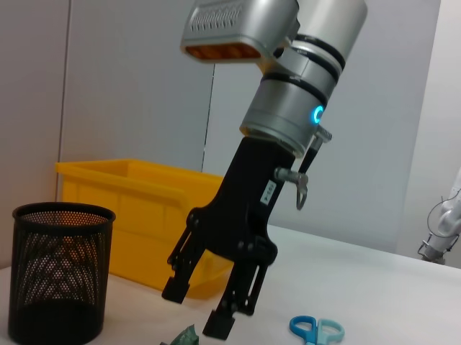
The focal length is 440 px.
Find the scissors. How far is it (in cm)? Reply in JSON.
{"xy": [312, 334], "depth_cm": 42.2}
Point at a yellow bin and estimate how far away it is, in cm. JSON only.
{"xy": [151, 197], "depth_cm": 47.4}
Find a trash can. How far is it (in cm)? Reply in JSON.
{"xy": [61, 240], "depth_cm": 34.4}
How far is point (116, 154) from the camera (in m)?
0.660
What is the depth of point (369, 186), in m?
0.817
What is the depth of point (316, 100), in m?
0.326
